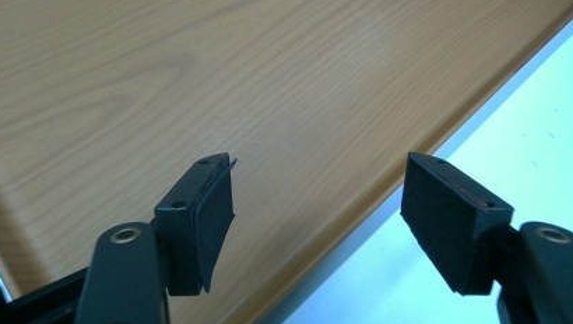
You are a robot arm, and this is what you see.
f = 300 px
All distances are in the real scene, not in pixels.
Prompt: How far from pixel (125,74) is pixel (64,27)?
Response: ~4.8 centimeters

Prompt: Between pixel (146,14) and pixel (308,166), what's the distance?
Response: ~13.0 centimeters

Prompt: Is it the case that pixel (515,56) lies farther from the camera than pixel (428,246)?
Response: Yep

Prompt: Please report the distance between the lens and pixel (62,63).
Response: ~16.1 centimeters

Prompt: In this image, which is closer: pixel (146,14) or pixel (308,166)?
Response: Pixel (308,166)

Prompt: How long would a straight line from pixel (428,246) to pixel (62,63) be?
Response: ~19.2 centimeters

